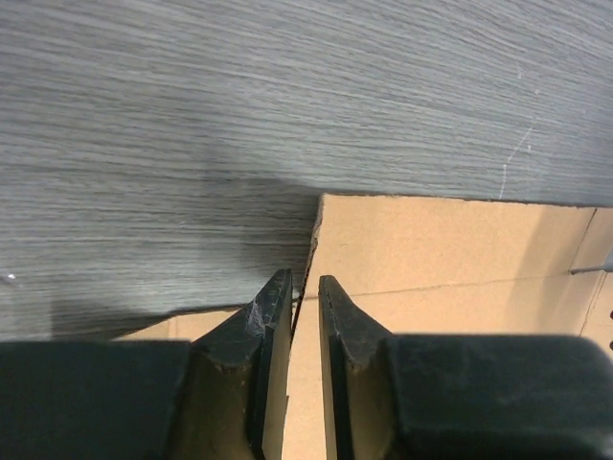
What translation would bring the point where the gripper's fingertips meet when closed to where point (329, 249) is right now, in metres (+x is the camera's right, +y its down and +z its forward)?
(0.014, -0.008, 0.046)

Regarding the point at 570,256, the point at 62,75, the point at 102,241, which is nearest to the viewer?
the point at 62,75

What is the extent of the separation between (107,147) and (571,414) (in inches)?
5.93

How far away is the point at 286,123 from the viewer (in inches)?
6.51

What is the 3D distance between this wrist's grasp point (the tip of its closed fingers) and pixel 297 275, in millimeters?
45

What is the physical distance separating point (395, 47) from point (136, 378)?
186mm

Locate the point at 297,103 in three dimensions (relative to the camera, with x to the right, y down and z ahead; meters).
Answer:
(-0.004, -0.056, 0.165)

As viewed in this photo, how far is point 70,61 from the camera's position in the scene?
12.5cm

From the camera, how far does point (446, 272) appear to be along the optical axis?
244 millimetres

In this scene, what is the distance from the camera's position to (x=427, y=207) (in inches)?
8.64

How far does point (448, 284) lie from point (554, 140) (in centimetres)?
12.3

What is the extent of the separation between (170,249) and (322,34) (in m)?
0.113

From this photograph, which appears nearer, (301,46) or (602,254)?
(301,46)

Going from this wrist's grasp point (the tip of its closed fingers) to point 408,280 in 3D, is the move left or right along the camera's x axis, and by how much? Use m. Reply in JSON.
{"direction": "right", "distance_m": 0.065}

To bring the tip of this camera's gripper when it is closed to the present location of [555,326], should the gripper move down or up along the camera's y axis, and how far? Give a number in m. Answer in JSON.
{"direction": "down", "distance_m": 0.069}

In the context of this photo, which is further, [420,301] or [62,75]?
[420,301]

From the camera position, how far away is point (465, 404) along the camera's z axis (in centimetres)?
3.1

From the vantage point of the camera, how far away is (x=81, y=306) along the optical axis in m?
0.151

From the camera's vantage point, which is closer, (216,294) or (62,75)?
(62,75)

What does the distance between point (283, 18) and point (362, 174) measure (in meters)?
0.080

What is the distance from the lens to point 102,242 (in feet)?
0.483

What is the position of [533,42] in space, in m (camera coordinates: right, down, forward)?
(0.132, -0.111, 0.217)

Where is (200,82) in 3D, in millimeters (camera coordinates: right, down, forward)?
(-41, -58, 145)

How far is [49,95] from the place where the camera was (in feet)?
0.410

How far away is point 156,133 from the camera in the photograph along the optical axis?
14.3 centimetres

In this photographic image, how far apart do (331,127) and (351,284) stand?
0.284 ft

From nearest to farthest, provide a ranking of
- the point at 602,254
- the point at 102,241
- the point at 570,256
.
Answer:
the point at 102,241 → the point at 570,256 → the point at 602,254
